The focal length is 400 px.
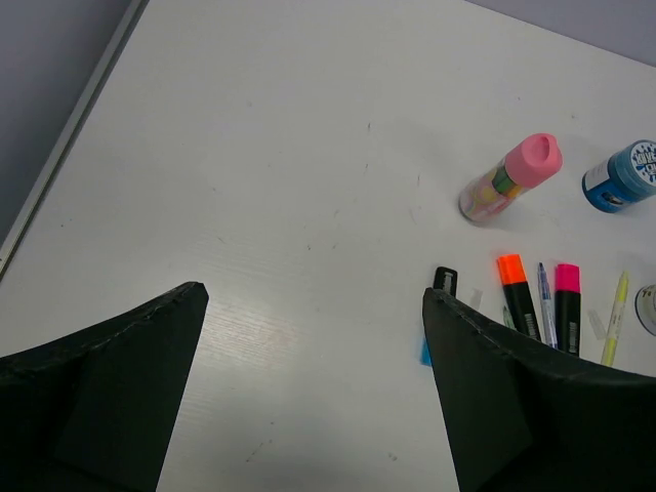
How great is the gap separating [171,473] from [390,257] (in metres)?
0.288

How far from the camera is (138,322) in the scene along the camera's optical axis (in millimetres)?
102

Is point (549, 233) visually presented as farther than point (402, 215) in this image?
Yes

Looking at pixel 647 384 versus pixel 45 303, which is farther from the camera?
pixel 45 303

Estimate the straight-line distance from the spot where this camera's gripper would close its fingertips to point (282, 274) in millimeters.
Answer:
263

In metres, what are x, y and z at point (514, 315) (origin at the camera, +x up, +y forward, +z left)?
(-0.071, 0.433, -0.201)

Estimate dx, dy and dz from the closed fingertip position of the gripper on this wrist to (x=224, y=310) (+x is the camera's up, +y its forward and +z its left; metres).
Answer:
(-0.042, 0.240, 0.094)

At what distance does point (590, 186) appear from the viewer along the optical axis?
50.0cm

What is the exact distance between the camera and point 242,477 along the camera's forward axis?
0.350 m

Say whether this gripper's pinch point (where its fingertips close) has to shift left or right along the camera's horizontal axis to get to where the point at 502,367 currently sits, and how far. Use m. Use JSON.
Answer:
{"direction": "right", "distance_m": 0.042}

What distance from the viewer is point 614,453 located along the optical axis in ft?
0.180

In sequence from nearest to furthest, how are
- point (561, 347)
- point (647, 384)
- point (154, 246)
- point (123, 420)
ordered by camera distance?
point (647, 384), point (123, 420), point (154, 246), point (561, 347)

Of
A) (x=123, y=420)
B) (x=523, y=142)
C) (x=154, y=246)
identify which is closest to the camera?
(x=123, y=420)

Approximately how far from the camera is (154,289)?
383 mm

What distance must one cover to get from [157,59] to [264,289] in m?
0.296

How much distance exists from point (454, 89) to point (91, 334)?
1.752 ft

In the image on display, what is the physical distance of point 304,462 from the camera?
1.189ft

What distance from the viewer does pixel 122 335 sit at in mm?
93

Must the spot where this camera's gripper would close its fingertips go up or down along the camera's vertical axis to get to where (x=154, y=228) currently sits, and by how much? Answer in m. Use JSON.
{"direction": "up", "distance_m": 0.038}

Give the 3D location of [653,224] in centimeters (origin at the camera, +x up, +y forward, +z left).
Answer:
(3.2, 51.5, -42.1)

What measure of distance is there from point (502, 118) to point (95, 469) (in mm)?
563

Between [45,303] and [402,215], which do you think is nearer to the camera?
[45,303]

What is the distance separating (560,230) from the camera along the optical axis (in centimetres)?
48.6

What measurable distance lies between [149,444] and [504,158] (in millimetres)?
379

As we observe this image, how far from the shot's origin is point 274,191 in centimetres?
43.5

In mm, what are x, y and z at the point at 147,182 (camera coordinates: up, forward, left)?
(69, 413, 186)

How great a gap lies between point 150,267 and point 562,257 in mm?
459
